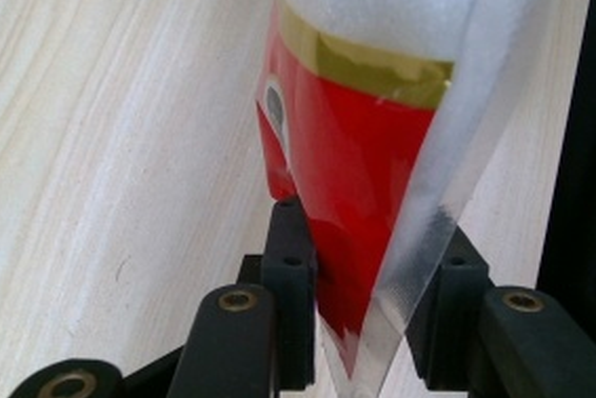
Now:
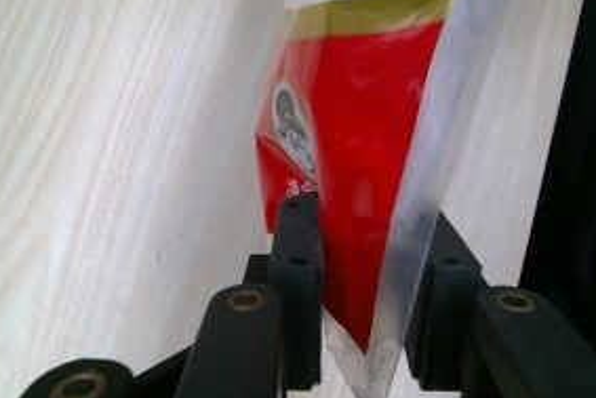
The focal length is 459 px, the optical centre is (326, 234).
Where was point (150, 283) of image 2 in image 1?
[107, 304]
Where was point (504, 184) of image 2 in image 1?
[512, 194]
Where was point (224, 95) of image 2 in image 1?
[200, 92]
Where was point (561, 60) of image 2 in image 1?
[568, 63]
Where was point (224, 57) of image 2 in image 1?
[201, 52]
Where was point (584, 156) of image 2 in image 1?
[587, 172]
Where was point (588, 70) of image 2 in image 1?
[588, 83]
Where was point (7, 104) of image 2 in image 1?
out of view
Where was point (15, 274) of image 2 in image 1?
out of view
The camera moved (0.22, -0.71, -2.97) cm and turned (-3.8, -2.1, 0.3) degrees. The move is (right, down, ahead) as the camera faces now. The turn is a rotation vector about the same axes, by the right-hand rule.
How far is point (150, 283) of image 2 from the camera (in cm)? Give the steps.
Same point in image 1: (107, 304)
Lens distortion: small
Without the rotation = (107, 304) rotated by (3.8, 2.1, -0.3) degrees = (129, 273)
Shift in x = 129 - 150 = -21 px
Pixels from centre = 129 - 326 = -197 px
Depth = (focal length * move right - pixels from centre * move ahead) / shift = (459 * 0.22 - (-197) * (-2.97)) / (-21) = (100.98 - 585.09) / (-21) = -484.11 / (-21) = 23.1 cm
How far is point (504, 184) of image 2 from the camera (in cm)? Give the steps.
Same point in image 1: (512, 194)
Lens distortion: small
Without the rotation = (512, 194) rotated by (3.8, 2.1, -0.3) degrees = (533, 161)
Shift in x = 533 - 504 = 29 px
Pixels from centre = 533 - 326 = 207 px
Depth = (focal length * move right - pixels from centre * move ahead) / shift = (459 * 0.22 - 207 * (-2.97)) / 29 = (100.98 - (-614.79)) / 29 = 715.77 / 29 = 24.7 cm
